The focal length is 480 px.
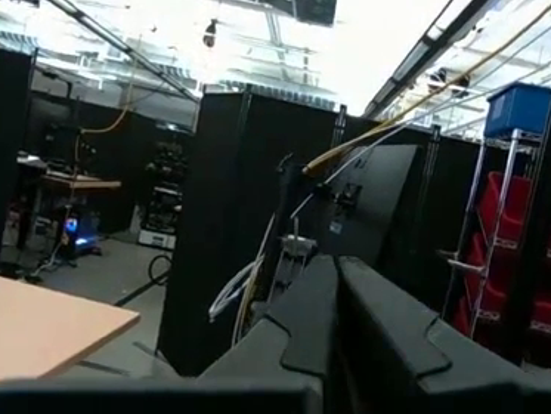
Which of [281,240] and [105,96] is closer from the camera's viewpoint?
[281,240]

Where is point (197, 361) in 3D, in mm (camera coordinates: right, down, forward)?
(-438, 867, 2728)

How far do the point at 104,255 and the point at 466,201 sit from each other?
391.2 centimetres

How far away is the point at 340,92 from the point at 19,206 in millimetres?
3117

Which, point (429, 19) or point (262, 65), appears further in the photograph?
point (262, 65)

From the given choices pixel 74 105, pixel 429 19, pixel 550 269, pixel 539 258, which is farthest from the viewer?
pixel 74 105

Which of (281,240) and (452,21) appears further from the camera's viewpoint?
(452,21)

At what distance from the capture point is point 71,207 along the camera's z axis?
15.202ft

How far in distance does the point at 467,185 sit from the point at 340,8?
190.1 centimetres

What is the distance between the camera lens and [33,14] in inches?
184.58

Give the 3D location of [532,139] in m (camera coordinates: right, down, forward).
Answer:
(1.166, -0.305, 2.111)

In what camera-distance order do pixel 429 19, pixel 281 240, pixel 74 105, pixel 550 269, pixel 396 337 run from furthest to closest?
pixel 74 105, pixel 429 19, pixel 550 269, pixel 281 240, pixel 396 337

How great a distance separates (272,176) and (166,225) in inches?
139.36

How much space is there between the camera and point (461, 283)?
2.43 meters

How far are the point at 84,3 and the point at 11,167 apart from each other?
2.19 m

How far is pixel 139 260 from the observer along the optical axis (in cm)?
518.5

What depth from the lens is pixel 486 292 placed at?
2.10m

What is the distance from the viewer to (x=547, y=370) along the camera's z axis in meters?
1.95

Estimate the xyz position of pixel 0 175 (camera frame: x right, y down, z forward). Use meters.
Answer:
(-1.773, -0.207, 3.131)

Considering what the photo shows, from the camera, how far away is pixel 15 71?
3.10 m

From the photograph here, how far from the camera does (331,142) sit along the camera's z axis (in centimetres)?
265.9

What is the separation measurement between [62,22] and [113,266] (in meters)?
2.47

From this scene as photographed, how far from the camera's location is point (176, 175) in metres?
5.77
